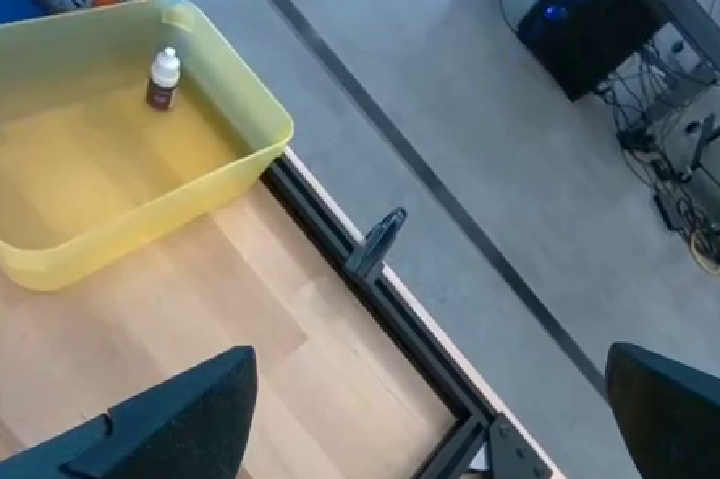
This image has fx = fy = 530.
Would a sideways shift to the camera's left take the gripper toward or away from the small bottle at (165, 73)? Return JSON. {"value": "toward"}
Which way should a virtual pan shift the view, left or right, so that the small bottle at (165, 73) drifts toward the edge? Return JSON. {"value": "right"}
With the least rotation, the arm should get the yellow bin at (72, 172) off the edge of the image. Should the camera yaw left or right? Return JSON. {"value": "right"}
